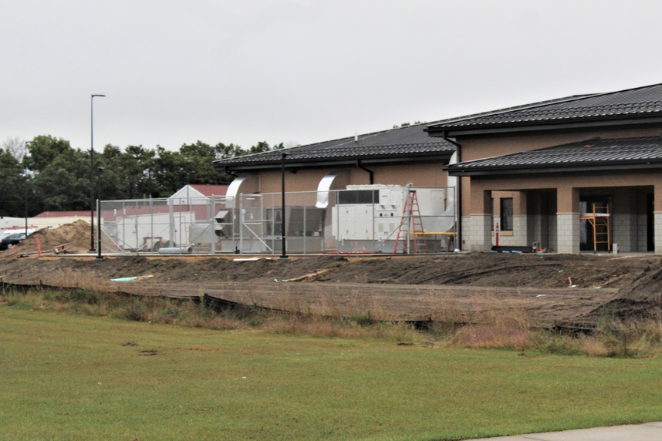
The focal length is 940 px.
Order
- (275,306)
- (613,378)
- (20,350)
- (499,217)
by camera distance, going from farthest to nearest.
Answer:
(499,217) > (275,306) > (20,350) > (613,378)

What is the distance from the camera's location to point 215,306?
26686 millimetres

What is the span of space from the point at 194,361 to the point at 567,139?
30428 millimetres

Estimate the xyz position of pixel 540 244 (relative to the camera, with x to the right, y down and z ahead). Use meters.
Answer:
(10.03, 1.13, 44.83)

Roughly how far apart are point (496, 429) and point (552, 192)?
35.9m

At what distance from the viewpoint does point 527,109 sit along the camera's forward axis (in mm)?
48225

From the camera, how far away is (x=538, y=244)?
145 ft

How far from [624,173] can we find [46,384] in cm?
2925

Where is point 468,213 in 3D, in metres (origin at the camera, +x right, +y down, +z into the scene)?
(6.78, -0.36, 46.18)

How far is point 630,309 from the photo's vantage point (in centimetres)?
2101

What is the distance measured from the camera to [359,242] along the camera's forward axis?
152 feet

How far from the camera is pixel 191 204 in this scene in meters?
53.5

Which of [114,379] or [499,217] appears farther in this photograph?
[499,217]

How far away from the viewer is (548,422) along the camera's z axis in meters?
10.8

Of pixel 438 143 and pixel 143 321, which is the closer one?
pixel 143 321

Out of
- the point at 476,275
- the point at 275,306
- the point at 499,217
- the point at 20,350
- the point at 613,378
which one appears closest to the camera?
the point at 613,378

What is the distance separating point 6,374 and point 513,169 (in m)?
29.2

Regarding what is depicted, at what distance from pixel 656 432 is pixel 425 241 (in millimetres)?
35792

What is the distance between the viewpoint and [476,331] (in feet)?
65.8

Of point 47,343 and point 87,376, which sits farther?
point 47,343

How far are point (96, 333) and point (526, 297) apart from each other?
44.2 feet

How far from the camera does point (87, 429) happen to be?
35.8 ft

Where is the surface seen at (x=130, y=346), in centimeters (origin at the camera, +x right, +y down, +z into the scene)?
(-437, 276, 2056)
